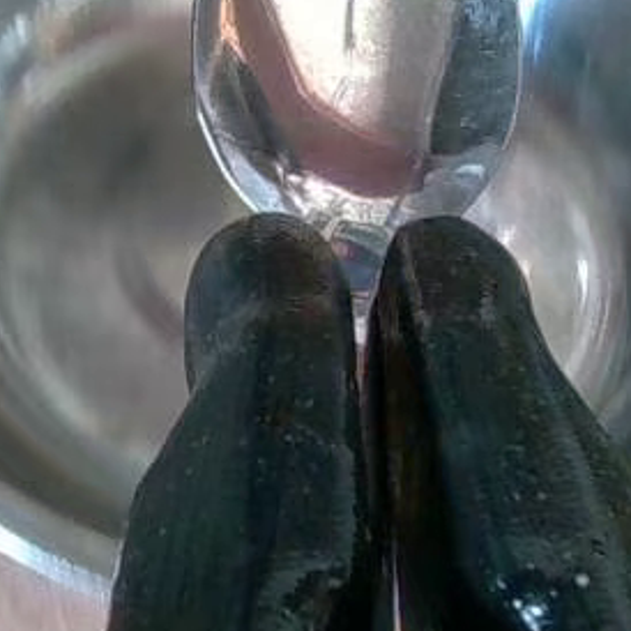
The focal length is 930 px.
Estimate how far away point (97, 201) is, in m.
0.179
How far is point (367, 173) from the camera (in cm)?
12.0
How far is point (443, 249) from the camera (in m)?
0.092
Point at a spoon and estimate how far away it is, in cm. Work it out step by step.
Pixel: (353, 5)
Edge pixels: (194, 19), (517, 19)
Size in the image = 517 - 194 = 323 px
Physical size ≈ 4.4 cm
Depth = focal length · physical size / size in the image = 930 · 4.4 / 323 = 12.7 cm
